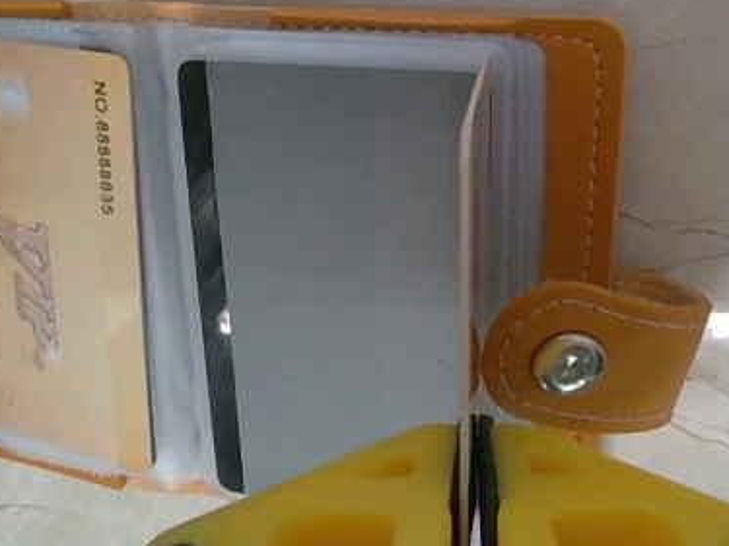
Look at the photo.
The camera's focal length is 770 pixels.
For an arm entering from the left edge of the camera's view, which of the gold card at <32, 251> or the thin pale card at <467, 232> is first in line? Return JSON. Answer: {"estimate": "the gold card"}
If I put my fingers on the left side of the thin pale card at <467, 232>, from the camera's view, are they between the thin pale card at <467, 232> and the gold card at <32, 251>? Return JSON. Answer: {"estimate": "yes"}
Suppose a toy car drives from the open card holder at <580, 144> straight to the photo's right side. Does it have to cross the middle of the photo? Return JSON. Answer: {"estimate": "no"}
